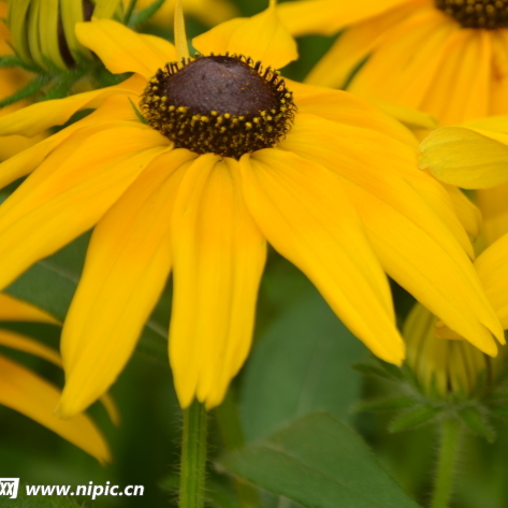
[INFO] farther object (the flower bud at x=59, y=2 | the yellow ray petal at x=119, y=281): flower bud
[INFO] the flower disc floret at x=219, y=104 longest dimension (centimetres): 1.9
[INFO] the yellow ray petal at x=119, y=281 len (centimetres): 3.3
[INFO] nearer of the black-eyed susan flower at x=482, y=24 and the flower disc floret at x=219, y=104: flower disc floret
